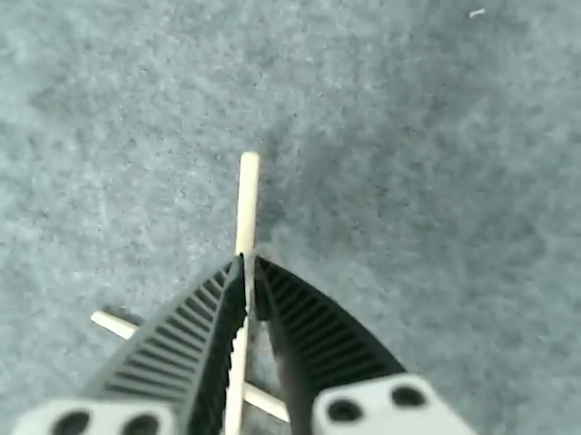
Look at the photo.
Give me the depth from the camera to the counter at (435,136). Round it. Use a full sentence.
Relative to the camera, the counter at (435,136) sits at a depth of 14 centimeters.
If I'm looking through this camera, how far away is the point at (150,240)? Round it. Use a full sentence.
The z-distance from the camera to the point at (150,240) is 15 centimeters.
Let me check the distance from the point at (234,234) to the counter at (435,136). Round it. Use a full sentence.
The direct distance between the point at (234,234) and the counter at (435,136) works out to 8 centimeters.
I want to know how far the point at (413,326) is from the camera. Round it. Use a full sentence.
The camera depth at the point at (413,326) is 15 centimeters.
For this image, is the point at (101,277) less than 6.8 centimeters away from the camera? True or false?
False.
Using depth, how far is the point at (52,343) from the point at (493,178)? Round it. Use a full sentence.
The distance separating the point at (52,343) and the point at (493,178) is roughly 18 centimeters.
